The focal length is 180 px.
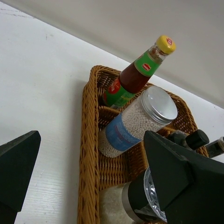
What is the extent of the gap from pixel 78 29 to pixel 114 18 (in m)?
0.110

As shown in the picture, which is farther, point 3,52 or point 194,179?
point 3,52

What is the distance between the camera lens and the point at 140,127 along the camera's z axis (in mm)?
268

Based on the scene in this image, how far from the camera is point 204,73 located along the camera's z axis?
689 mm

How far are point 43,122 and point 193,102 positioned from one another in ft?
1.883

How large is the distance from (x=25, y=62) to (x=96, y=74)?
0.154m

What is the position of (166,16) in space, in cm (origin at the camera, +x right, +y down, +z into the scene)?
(15.4, -26.9, 52.7)

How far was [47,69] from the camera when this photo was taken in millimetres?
399

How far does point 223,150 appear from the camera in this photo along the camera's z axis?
1.544 ft

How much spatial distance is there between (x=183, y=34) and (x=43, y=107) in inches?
18.66

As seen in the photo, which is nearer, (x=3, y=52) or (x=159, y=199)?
(x=159, y=199)

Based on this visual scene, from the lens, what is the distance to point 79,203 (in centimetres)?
26.8

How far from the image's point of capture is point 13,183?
100 mm

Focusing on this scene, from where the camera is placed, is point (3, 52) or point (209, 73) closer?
point (3, 52)

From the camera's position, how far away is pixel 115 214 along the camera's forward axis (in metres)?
0.231

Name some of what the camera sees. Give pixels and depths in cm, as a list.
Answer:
- yellow-capped sauce bottle (137, 77): 33.3 cm

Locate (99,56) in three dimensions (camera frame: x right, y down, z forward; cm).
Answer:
(-3.9, -16.5, 53.9)

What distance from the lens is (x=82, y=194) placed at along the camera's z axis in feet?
0.885
